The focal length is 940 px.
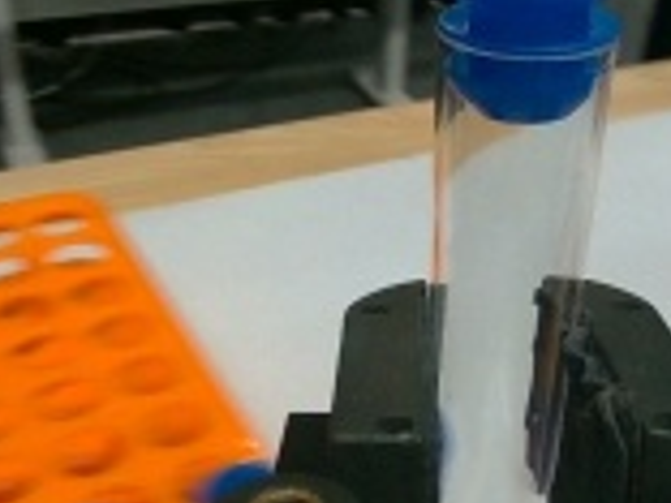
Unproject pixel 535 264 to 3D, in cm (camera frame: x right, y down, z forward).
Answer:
(1.6, 0.1, 7.2)

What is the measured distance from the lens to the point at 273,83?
6.909 feet

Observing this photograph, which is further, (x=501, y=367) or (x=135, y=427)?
(x=135, y=427)

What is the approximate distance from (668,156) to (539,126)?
1.507 ft

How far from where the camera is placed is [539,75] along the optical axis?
65mm

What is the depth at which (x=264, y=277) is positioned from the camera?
387 millimetres

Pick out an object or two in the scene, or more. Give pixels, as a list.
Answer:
- clear test tube [522,354]

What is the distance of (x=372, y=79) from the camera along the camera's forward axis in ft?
6.795

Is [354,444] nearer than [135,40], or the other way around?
[354,444]

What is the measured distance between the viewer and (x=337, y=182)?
1.494ft

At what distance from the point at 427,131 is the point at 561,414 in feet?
1.579

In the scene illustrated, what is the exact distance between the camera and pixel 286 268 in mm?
393

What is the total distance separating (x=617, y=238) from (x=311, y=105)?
1.634 metres

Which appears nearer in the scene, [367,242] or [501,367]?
[501,367]

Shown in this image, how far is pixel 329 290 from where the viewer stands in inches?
15.07

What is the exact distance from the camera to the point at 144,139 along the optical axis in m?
1.860

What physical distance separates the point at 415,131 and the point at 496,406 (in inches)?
19.02

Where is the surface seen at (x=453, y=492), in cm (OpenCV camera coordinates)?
(1.1, 2.2, 8.4)
